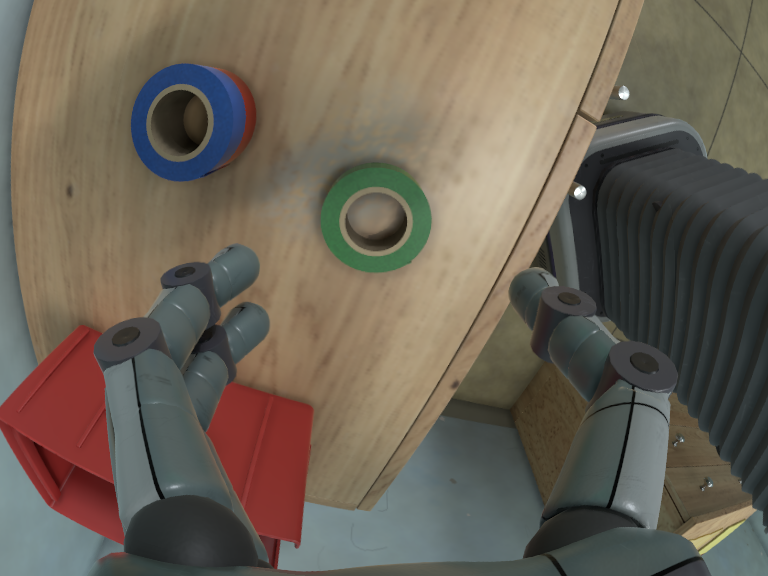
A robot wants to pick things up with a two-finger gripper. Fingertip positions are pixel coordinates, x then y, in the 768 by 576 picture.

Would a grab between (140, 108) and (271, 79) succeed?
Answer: Yes

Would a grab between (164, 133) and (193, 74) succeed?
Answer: No

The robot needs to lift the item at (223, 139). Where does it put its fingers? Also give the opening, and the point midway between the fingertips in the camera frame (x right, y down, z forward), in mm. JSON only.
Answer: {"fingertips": [[198, 49], [208, 187]], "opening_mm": 83, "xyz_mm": [-104, -97, 179]}

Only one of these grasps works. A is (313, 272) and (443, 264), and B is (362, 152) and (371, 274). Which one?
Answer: B

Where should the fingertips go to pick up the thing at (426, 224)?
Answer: [[307, 218], [446, 214]]

